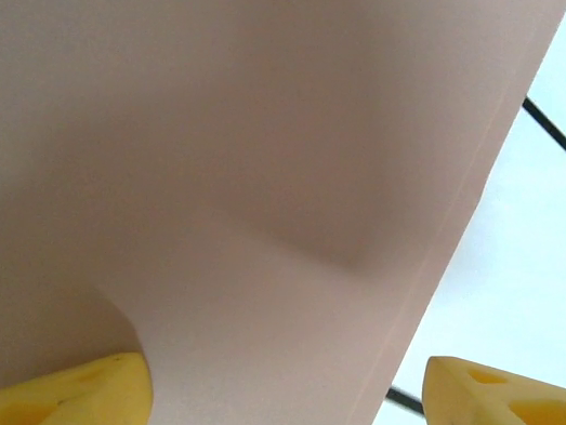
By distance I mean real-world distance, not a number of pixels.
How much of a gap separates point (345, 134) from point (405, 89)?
0.022m

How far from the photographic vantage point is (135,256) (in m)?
0.088

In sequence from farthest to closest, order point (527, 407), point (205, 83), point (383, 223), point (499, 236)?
point (499, 236)
point (383, 223)
point (205, 83)
point (527, 407)

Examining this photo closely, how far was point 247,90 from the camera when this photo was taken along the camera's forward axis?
9.5 cm

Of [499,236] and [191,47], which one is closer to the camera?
[191,47]

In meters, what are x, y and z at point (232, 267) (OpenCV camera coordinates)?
(-0.011, 0.012, 0.096)

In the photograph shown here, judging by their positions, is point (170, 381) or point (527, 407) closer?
point (527, 407)

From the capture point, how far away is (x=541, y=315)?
144 millimetres

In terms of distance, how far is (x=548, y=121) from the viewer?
0.456 feet

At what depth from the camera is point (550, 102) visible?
140mm

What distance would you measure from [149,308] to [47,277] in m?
0.021

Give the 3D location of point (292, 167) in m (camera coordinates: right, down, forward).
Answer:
(0.002, -0.011, 0.101)

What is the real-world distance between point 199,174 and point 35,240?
0.113 feet

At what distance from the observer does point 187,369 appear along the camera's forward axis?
3.70 inches

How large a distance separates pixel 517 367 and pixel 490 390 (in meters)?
0.082

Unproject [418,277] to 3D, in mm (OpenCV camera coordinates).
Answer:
(38, 18, 119)

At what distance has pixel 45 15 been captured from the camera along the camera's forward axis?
0.079m

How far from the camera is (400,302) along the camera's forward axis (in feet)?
0.384

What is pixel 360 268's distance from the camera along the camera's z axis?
110 mm

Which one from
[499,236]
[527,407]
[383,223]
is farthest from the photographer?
[499,236]

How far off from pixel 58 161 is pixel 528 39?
0.133m

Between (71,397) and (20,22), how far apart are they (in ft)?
0.221
